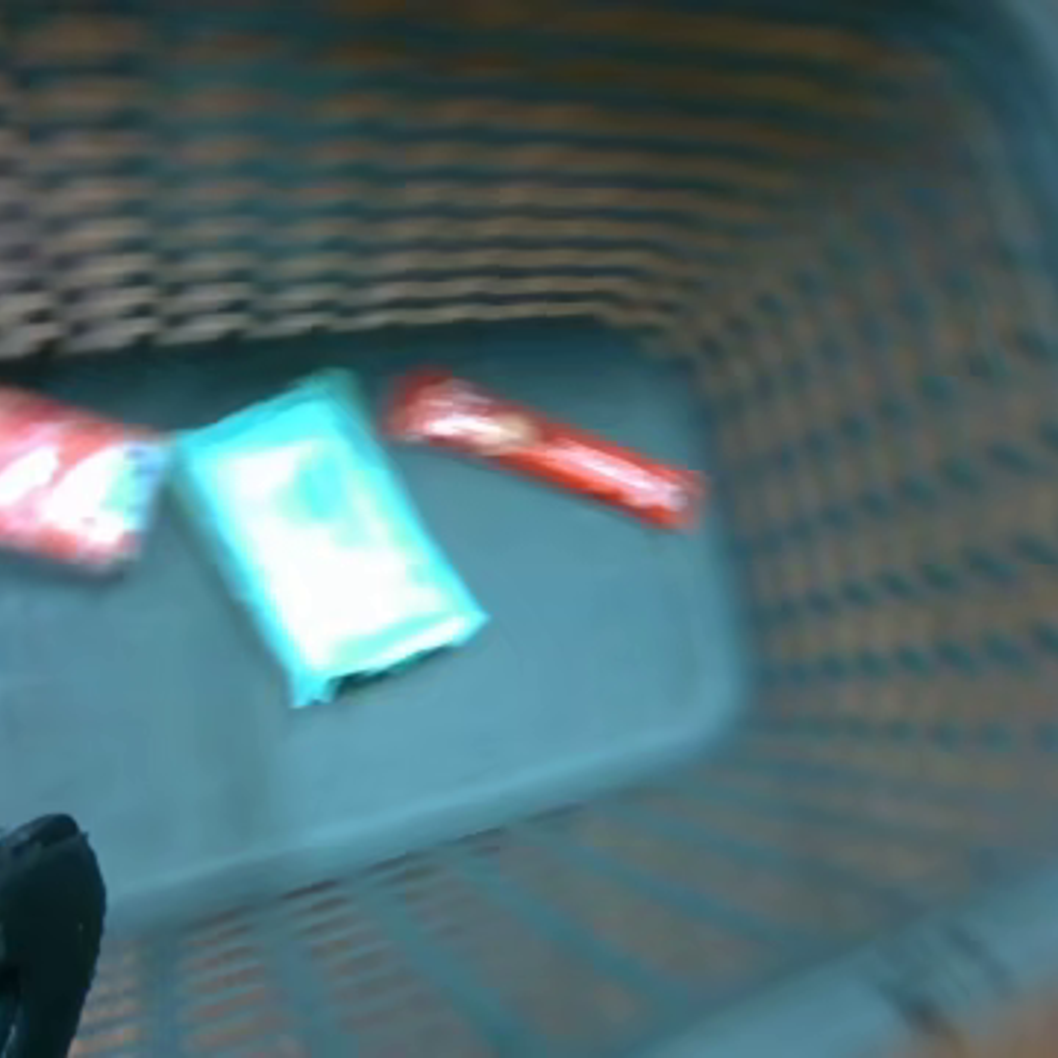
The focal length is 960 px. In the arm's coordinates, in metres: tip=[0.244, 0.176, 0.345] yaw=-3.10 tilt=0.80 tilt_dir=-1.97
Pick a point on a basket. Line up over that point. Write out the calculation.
Basket: pixel (780, 230)
Going straight down, the gripper lands at: (261, 795)
Offset right in the image ≈ 0.177 m
Offset up in the image ≈ 0.234 m
Image right, in the arm's axes = (cos(yaw), sin(yaw)) = (cos(-3.10), sin(-3.10)) = (-0.999, -0.042)
Image up, in the arm's axes = (-sin(yaw), cos(yaw)) = (0.042, -0.999)
Move = offset right × image right + offset up × image up = 0.177 × (-0.999, -0.042) + 0.234 × (0.042, -0.999) = (-0.167, -0.241) m
New position = tip + move = (0.244, 0.176) + (-0.167, -0.241) = (0.077, -0.065) m
Length of the move = √((-0.167)² + (-0.241)²) = 0.293 m
Already lined up (within 0.02 m)? 0.293 ≥ 0.02, so no
